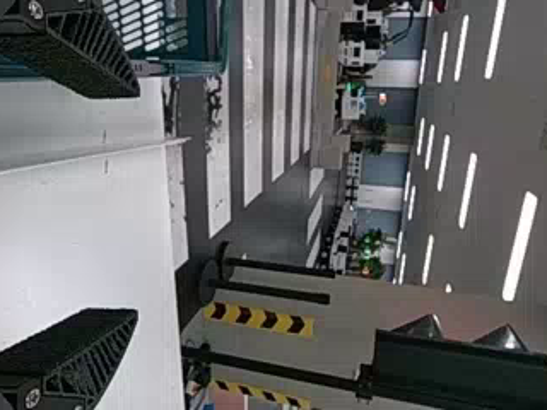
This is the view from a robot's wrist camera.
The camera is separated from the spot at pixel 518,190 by 13.2 ft.
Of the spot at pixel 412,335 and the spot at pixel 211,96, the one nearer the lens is the spot at pixel 412,335.
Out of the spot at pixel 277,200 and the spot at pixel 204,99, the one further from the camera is the spot at pixel 277,200.
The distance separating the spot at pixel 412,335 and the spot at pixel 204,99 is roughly 5.9 ft.
